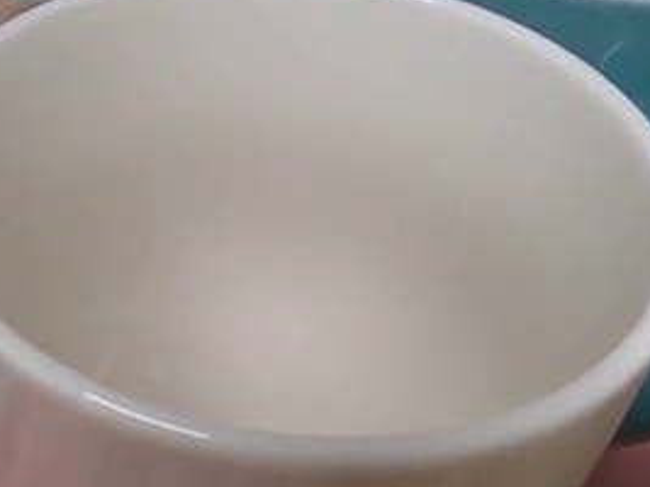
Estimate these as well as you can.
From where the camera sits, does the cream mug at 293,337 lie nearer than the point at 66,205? No
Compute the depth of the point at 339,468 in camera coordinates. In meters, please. Somewhere near 0.070 meters.
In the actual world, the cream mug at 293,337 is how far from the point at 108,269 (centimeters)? Best guess: 3.2 centimeters.
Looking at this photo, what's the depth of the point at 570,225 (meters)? Somewhere near 0.117 meters.
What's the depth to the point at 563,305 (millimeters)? It's 116 millimeters away.
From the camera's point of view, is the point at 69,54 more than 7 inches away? No
